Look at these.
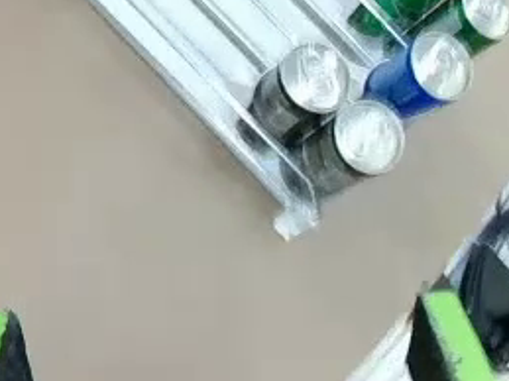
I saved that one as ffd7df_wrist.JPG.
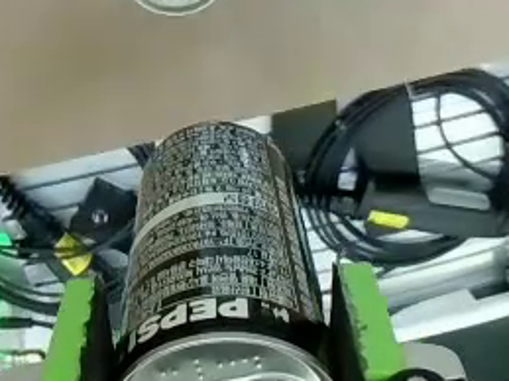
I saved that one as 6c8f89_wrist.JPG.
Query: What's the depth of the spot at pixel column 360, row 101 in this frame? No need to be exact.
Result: 65 centimetres, roughly.
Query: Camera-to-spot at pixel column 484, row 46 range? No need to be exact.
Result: Looks like 48 centimetres.
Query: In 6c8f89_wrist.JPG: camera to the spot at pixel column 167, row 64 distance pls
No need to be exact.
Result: About 47 centimetres from the camera.
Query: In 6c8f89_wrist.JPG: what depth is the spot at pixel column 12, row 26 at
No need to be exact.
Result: 44 centimetres.
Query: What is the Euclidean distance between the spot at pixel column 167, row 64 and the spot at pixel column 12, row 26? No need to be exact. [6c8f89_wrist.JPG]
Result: Roughly 11 centimetres.
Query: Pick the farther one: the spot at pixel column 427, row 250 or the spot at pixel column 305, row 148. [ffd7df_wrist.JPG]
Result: That would be the spot at pixel column 427, row 250.
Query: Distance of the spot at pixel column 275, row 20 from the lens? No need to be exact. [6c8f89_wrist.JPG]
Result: I'd estimate 46 centimetres.
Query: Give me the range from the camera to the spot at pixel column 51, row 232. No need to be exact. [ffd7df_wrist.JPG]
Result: Looks like 53 centimetres.
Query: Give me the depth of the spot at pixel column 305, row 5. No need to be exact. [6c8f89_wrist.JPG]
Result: That's 45 centimetres.
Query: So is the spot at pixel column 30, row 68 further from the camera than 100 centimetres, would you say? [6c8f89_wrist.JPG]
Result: no
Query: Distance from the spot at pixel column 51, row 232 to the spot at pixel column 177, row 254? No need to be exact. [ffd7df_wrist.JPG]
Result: About 10 centimetres.
